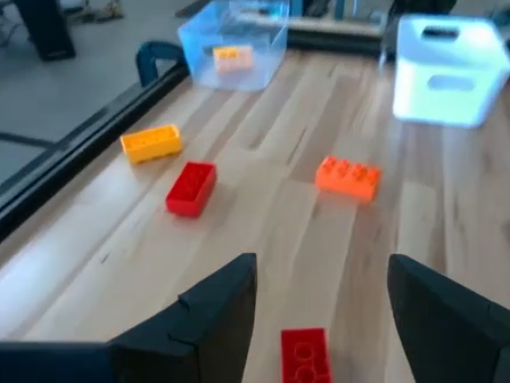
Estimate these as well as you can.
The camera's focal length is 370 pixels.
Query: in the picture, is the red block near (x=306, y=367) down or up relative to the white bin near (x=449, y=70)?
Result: down
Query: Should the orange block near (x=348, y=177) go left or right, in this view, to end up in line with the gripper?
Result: left
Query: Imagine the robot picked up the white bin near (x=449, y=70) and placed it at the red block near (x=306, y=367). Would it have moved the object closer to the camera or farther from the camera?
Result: closer
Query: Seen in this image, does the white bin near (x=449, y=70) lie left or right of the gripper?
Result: right
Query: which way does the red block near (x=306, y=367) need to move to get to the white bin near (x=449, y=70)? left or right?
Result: right
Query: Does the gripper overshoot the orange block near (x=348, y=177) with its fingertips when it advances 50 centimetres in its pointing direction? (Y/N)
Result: Y
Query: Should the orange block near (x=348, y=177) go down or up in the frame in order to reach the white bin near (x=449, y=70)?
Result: up
